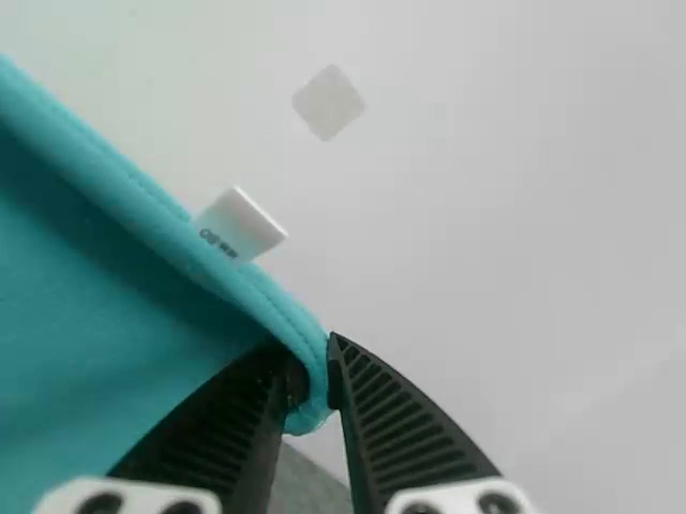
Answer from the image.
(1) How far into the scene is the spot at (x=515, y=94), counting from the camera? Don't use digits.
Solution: Forty-three centimetres
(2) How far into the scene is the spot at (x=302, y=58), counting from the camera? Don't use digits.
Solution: Forty-one centimetres
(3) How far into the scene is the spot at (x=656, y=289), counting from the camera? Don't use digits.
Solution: Fifty-one centimetres
